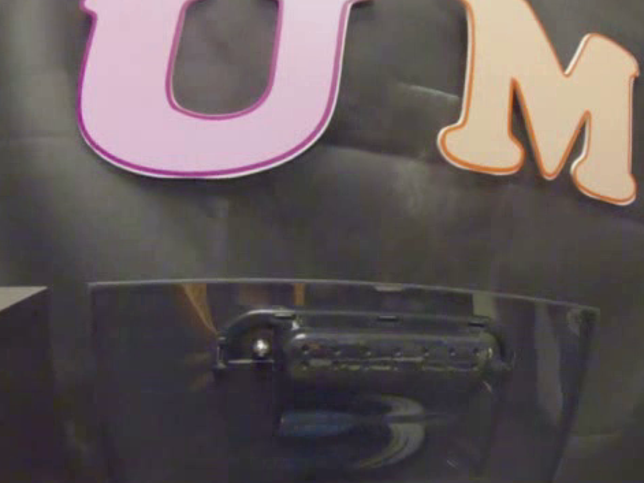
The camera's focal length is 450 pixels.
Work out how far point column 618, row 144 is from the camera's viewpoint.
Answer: Point column 618, row 144 has a depth from the camera of 50.3 cm.
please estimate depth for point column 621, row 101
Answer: The range from the camera to point column 621, row 101 is 49.5 cm.
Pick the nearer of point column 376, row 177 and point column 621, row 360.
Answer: Depth-wise, of point column 376, row 177 and point column 621, row 360, the nearer is point column 376, row 177.
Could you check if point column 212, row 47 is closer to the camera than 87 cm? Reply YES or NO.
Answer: YES
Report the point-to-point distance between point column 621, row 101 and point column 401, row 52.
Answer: As the crow flies, point column 621, row 101 to point column 401, row 52 is 32.0 cm.
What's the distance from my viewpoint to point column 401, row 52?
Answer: The estimated depth of point column 401, row 52 from the camera is 45.5 cm.
